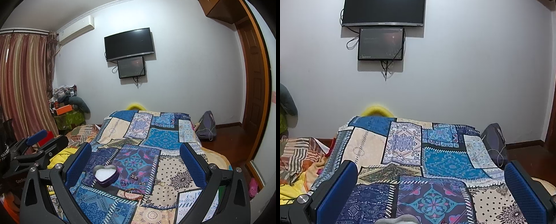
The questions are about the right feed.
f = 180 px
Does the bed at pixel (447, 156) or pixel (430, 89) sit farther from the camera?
Pixel (430, 89)

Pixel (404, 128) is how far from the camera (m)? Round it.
0.94m

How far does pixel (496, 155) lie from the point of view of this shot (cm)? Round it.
149cm

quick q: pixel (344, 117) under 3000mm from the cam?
Yep

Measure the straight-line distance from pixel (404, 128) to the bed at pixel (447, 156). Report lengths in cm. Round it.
28cm

